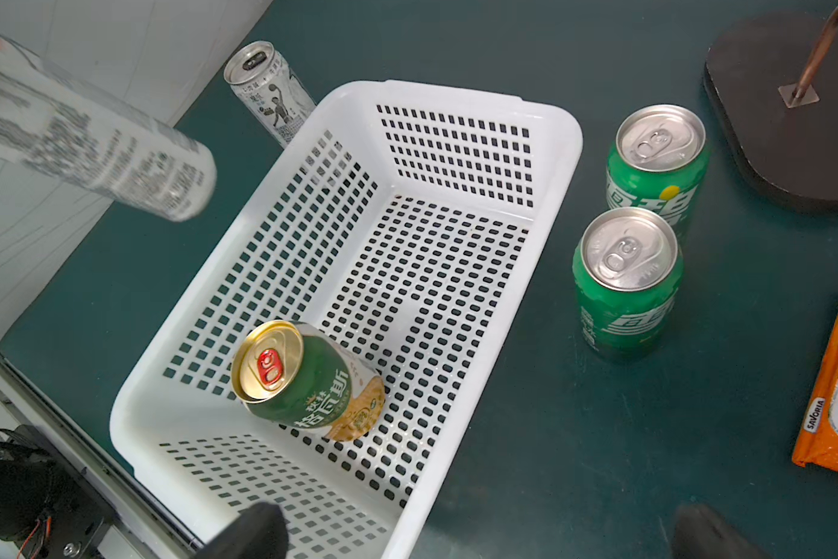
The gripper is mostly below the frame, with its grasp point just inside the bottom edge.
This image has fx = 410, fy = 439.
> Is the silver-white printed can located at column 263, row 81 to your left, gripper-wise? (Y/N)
Y
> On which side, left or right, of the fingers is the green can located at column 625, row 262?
right
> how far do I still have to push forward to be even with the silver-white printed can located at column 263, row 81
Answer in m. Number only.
0.377
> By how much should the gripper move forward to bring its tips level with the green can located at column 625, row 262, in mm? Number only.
170
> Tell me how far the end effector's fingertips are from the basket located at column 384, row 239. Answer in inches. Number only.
15.0
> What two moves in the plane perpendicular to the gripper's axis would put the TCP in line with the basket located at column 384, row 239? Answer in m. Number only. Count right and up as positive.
-0.096, -0.057
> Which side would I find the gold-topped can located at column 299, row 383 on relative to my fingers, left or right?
left
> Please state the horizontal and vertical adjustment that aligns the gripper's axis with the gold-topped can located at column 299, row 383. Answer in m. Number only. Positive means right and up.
-0.113, -0.078
